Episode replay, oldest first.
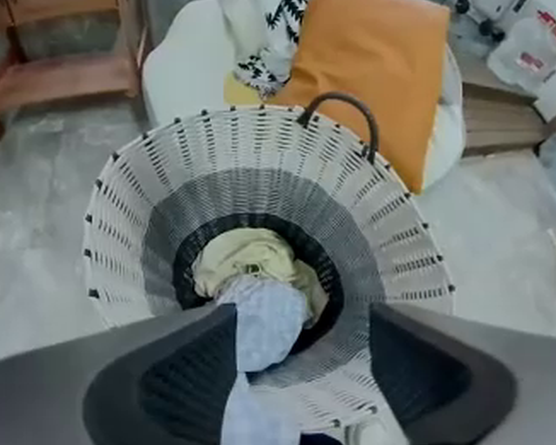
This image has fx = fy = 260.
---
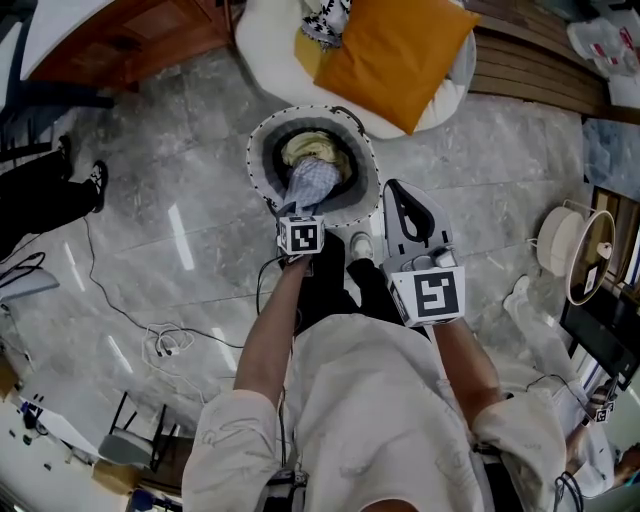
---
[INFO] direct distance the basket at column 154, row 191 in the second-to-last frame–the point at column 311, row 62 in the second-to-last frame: 46.2 cm
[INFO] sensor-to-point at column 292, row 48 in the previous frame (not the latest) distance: 61.3 cm
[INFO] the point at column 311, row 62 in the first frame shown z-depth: 54.0 cm
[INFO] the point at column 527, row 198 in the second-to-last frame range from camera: 107.1 cm
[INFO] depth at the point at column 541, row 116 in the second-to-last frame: 140.5 cm
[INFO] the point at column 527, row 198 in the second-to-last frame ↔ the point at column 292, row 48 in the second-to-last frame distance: 149.5 cm
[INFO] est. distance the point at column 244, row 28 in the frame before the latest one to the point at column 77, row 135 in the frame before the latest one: 65.0 cm
